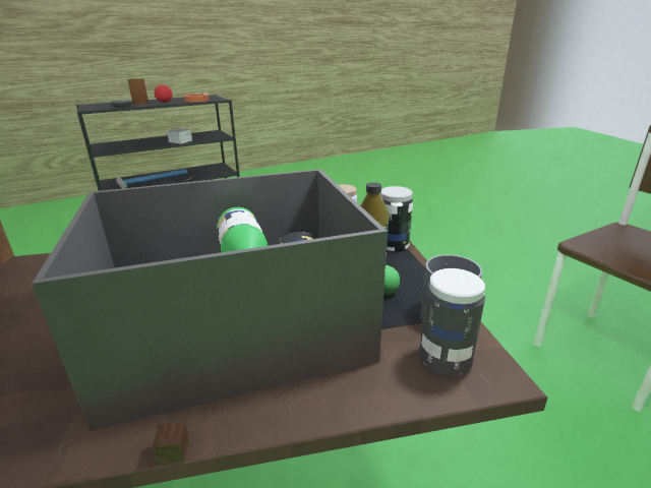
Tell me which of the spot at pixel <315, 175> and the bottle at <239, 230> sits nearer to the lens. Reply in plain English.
Closer: the bottle at <239, 230>

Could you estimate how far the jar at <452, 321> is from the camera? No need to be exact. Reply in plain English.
It's roughly 55 centimeters from the lens.

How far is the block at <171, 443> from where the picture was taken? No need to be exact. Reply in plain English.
I'd estimate 47 centimeters.

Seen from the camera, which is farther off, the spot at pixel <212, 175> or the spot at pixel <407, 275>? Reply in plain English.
the spot at pixel <212, 175>

